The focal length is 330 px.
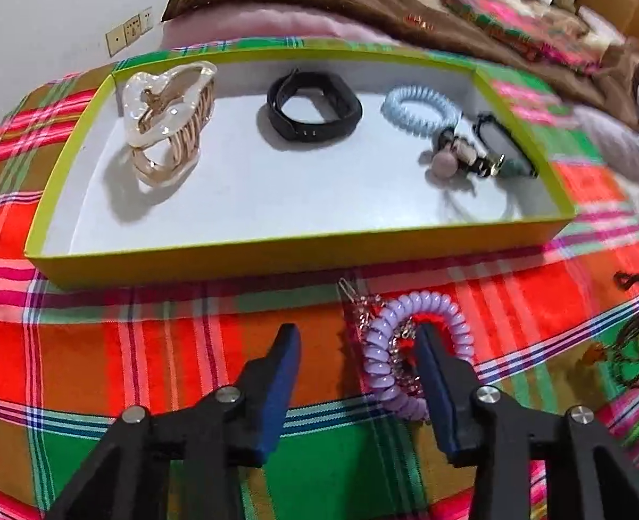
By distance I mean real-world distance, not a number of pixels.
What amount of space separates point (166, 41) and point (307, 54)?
34.6 cm

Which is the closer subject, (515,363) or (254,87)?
(515,363)

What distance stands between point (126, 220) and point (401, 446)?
166mm

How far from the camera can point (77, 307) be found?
12.4 cm

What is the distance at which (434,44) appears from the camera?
0.355 m

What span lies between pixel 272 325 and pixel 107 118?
180mm

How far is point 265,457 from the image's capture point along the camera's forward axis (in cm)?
6.8

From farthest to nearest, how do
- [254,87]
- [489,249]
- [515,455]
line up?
[254,87] > [489,249] > [515,455]

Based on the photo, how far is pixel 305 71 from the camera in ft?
0.661

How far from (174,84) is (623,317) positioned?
32.3 cm

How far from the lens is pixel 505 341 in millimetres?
134

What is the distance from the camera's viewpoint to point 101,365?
0.115m

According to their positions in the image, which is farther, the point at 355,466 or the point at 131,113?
the point at 131,113

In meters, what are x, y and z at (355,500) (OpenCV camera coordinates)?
(0.011, 0.091, 0.099)

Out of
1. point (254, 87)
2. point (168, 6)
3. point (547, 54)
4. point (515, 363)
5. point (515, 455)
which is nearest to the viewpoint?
point (515, 455)

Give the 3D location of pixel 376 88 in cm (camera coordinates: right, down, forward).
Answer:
(4.0, -12.7, 21.6)

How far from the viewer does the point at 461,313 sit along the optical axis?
5.10 inches

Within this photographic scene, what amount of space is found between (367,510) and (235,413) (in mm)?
71

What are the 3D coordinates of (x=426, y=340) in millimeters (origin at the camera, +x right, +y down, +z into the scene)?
(35, 27, 101)

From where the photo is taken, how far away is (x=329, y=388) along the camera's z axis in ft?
0.399

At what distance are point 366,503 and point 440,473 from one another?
0.032m

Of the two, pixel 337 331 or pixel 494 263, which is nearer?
pixel 337 331

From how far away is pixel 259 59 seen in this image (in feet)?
0.624
